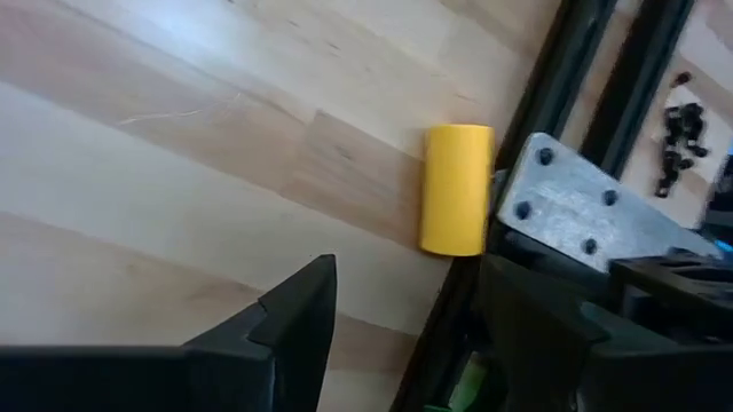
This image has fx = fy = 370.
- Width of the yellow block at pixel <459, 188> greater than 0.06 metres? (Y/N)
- N
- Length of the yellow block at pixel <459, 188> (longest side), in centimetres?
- 6.1 centimetres
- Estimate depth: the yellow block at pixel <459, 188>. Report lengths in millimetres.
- 173 millimetres
